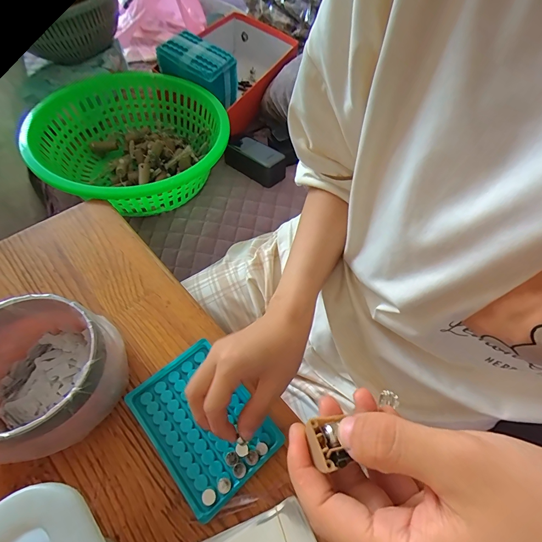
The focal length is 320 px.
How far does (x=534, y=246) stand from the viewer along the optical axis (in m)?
0.17

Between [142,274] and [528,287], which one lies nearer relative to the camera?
[528,287]

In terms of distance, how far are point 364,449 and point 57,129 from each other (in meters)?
0.69

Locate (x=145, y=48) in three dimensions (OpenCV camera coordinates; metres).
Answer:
(-0.316, -0.562, 0.795)

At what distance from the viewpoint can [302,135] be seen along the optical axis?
0.30m

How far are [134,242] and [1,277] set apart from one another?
0.15 m

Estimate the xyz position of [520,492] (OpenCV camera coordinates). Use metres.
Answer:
(0.077, 0.069, 0.098)

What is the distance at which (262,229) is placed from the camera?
1.846ft

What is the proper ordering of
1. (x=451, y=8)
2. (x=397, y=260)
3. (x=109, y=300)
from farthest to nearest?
(x=109, y=300)
(x=397, y=260)
(x=451, y=8)

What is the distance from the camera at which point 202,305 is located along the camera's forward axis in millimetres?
412

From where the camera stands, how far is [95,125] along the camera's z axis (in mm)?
644

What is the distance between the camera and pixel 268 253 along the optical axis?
42.4 centimetres

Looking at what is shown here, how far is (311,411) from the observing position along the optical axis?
14.24 inches

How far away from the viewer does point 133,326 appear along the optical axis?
0.36m

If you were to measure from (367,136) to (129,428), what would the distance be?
0.33 metres

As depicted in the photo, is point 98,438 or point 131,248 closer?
point 98,438

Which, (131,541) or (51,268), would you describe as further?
(51,268)

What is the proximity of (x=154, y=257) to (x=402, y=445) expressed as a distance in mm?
363

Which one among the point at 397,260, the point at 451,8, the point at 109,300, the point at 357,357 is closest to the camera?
the point at 451,8

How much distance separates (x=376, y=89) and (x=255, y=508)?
0.34 m

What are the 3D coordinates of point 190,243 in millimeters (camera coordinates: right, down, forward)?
(-138, -48, 543)

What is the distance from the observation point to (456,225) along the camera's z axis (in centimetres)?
19.6

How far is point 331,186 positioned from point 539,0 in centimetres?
20.5
